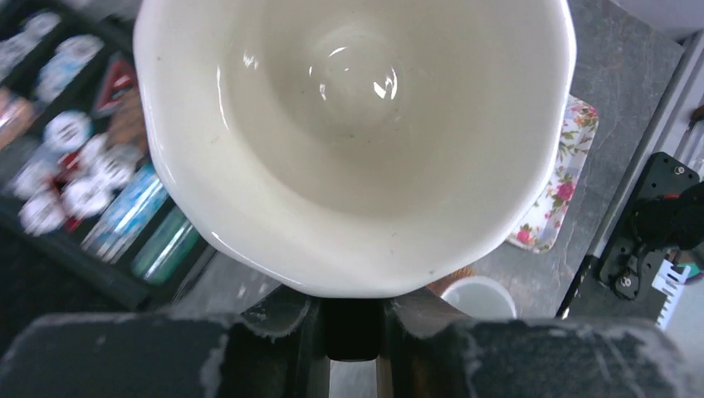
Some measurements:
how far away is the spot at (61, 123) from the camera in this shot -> The spot at (61, 123) sits about 36.8 cm away.
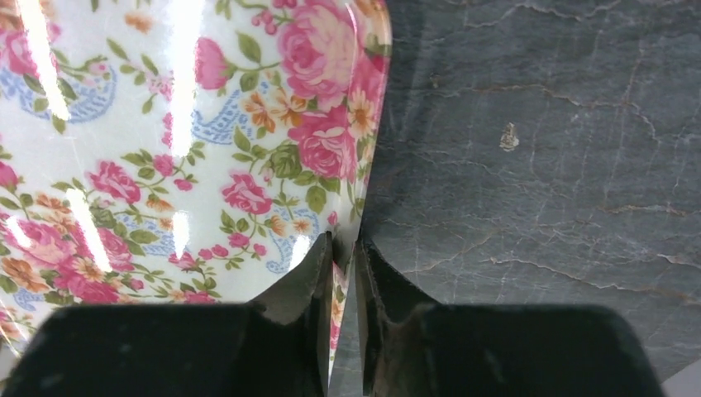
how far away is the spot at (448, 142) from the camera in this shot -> The spot at (448, 142) sits about 12.6 cm away.
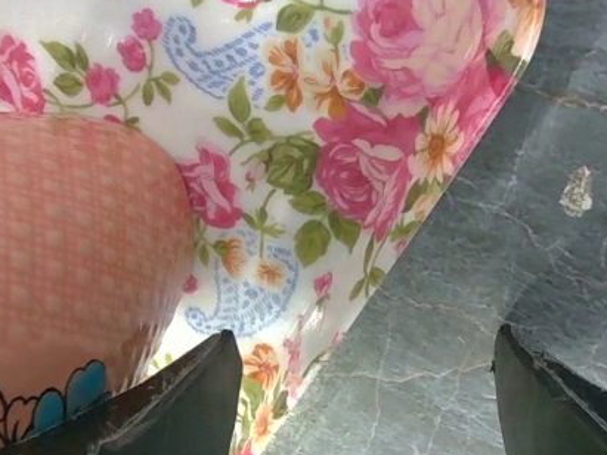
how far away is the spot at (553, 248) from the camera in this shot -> The spot at (553, 248) sits about 13.3 cm away.
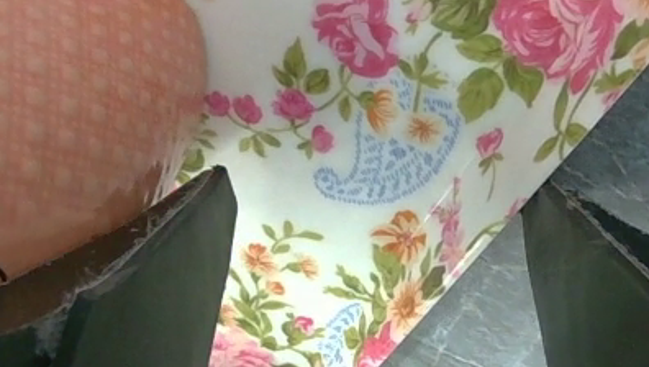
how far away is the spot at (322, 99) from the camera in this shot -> The spot at (322, 99) sits about 15.1 cm away.
